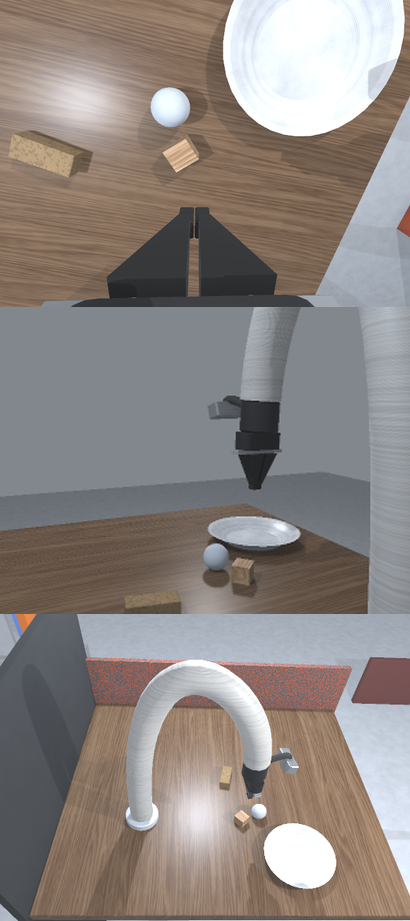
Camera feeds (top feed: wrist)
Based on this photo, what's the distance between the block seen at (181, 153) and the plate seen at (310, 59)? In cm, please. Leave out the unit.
18.1
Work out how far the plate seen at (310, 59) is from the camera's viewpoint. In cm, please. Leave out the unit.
22.7
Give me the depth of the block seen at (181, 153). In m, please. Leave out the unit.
0.229
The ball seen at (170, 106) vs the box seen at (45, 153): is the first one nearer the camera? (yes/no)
Yes
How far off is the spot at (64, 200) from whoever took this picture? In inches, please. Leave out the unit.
10.7
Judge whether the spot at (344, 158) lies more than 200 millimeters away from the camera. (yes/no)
Yes
